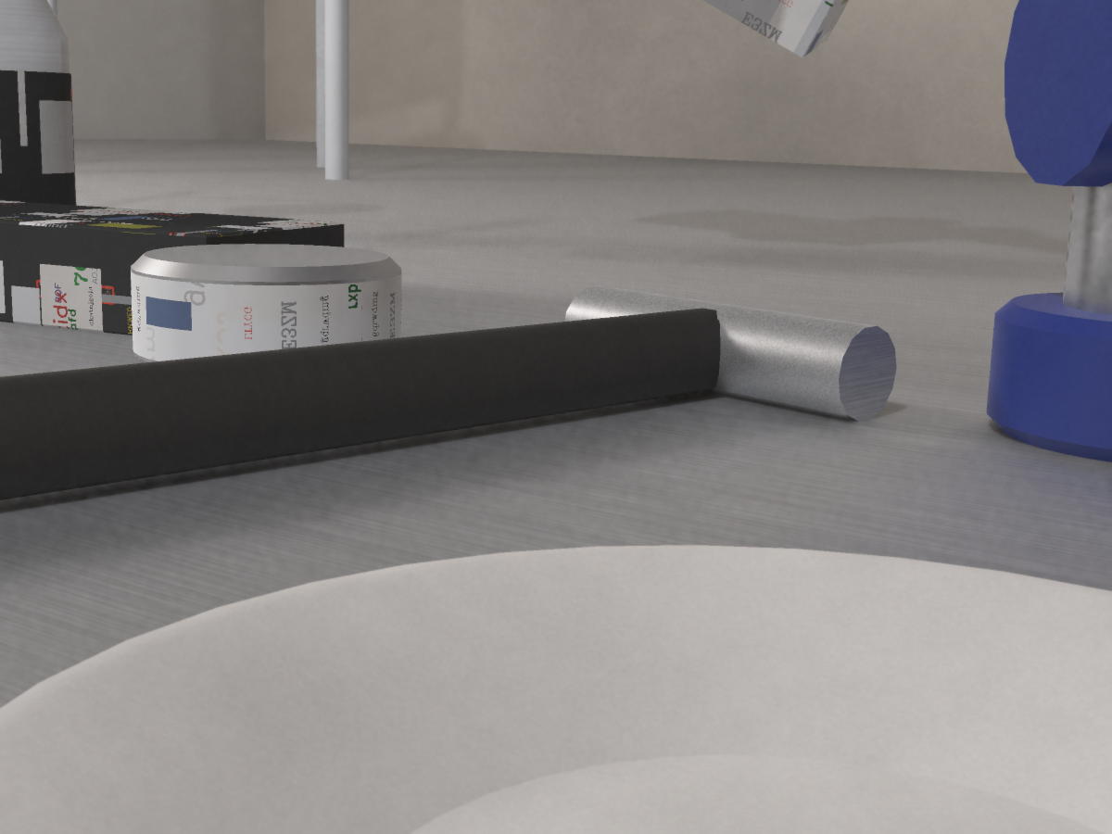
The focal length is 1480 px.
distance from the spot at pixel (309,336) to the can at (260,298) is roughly eighteen millimetres
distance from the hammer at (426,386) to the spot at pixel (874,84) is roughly two thousand seven hundred fifty-eight millimetres
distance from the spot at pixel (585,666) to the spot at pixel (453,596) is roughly twenty millimetres
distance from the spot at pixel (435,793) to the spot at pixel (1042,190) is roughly two thousand twelve millimetres
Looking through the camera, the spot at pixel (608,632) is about one hundred ninety-eight millimetres away.
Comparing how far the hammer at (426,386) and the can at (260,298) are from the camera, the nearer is the hammer.
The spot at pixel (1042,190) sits two thousand twenty-seven millimetres from the camera.
